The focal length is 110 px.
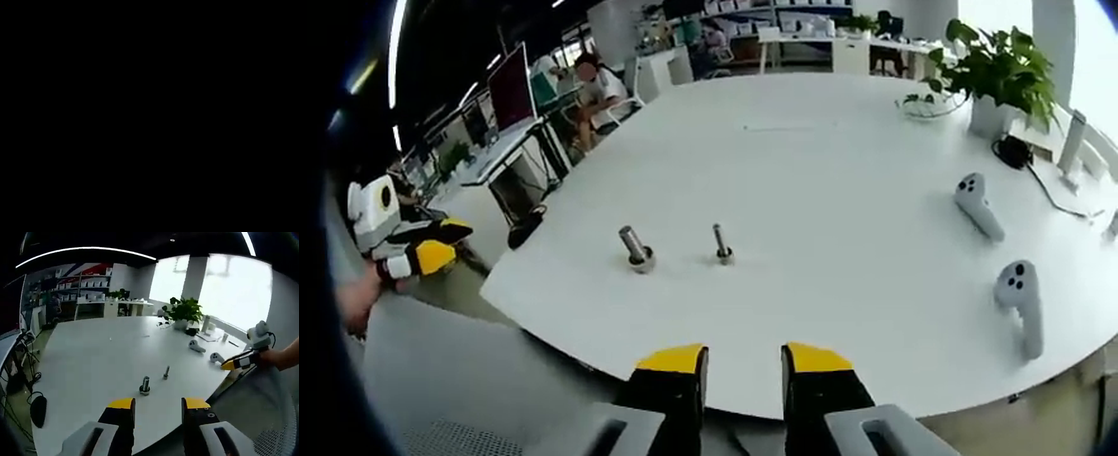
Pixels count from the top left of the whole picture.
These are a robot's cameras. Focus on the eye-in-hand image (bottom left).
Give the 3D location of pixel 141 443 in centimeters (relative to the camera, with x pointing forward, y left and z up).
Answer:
(18.4, 2.5, -23.9)

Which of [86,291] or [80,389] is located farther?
[86,291]

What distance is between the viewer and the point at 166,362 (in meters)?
0.539

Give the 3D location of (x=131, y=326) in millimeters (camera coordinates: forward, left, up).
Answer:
(969, 161, 156)

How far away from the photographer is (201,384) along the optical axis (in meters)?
0.410

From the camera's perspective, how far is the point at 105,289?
184.90 inches

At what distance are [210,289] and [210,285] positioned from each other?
13.8 cm

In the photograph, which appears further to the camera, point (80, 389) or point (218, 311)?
point (218, 311)

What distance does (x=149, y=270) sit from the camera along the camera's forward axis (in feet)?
13.957

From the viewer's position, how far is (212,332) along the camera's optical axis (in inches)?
53.65

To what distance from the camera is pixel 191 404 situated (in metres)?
0.080

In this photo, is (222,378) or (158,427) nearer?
(158,427)

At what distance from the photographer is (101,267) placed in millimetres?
4205

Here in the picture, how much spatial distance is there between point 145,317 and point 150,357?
0.979 metres

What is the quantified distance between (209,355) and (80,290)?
226.12 inches

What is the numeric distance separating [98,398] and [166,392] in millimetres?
234

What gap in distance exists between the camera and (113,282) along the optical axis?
476.7 centimetres

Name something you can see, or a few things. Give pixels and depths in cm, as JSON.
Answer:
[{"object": "white table", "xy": [97, 353], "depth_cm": 51.2}, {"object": "thin threaded stud", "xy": [166, 372], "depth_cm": 41.2}, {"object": "thicker stud", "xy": [145, 385], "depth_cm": 32.5}]
